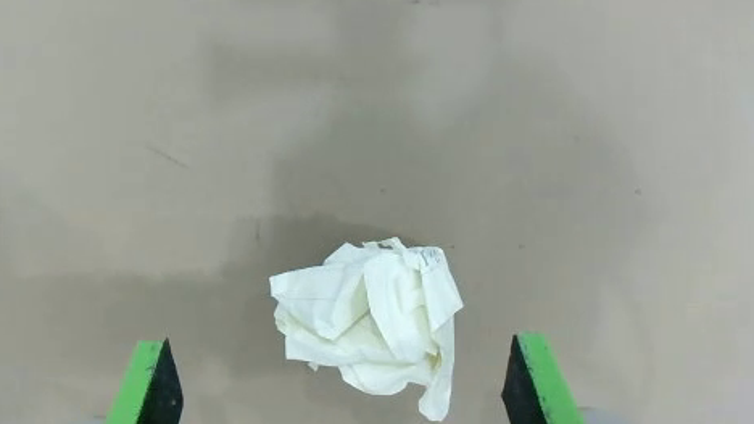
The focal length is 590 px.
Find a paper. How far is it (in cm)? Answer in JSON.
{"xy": [371, 313], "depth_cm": 14.2}
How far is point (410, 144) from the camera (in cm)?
16.1
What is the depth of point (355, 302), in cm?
14.2
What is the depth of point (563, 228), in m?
0.17
